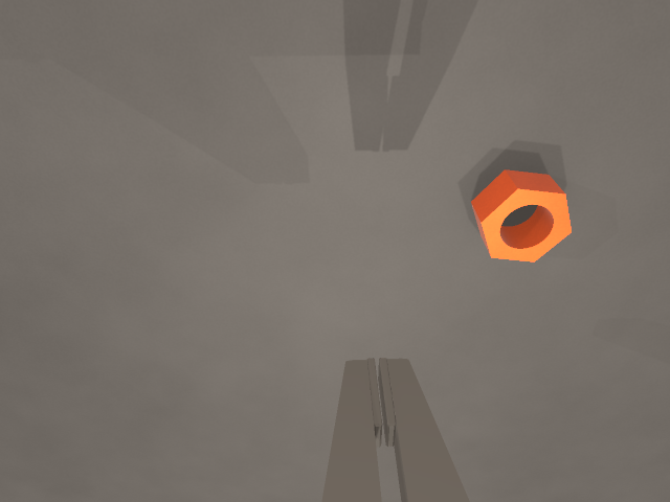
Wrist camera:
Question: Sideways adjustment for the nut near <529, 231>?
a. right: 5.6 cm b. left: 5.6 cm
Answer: a

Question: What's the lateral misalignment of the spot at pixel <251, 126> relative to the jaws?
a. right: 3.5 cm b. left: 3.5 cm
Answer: b

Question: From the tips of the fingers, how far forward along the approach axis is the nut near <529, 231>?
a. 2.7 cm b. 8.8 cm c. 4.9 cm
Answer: c

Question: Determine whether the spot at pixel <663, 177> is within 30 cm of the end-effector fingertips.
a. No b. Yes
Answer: b

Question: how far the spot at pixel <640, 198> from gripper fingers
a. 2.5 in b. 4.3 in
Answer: b

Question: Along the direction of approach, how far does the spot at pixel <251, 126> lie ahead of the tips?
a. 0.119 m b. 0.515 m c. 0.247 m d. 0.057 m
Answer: d

